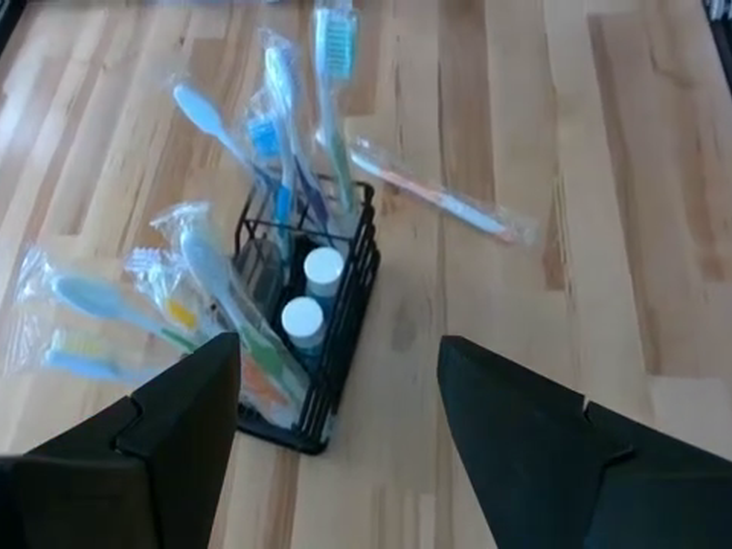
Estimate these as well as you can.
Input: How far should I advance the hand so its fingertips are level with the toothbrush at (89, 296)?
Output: Around 10 cm
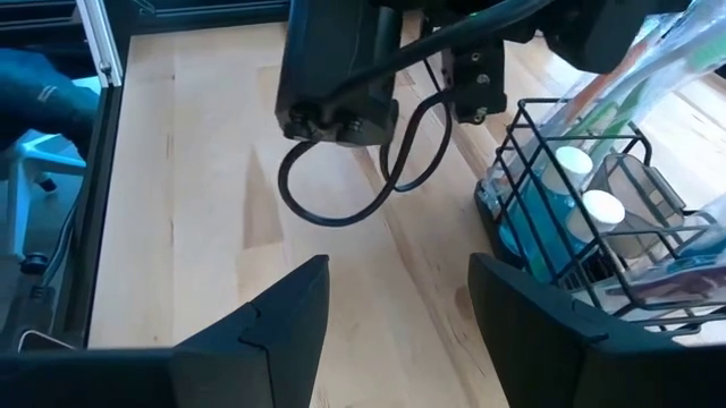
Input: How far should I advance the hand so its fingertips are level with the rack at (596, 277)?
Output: Around 8 cm
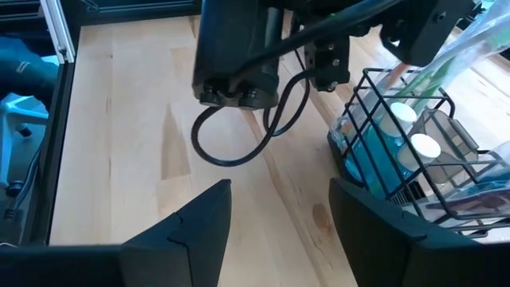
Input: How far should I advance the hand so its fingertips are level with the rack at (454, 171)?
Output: Around 10 cm
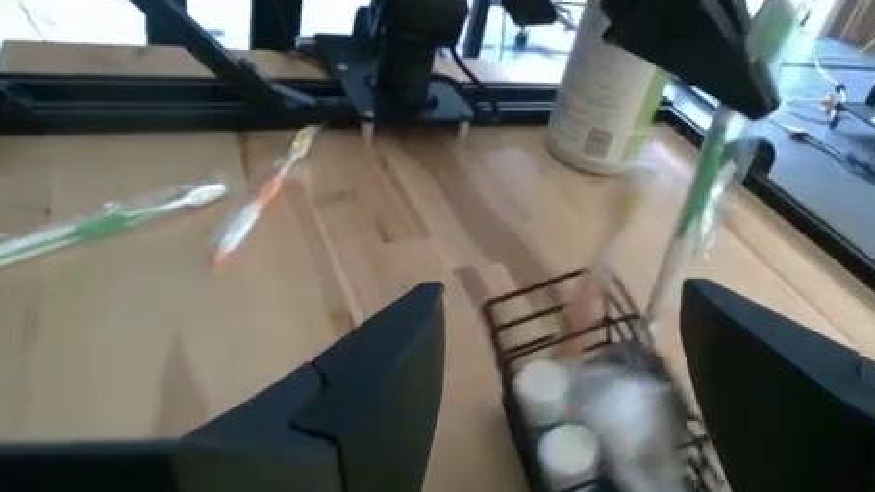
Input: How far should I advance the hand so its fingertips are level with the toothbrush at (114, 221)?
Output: Around 30 cm
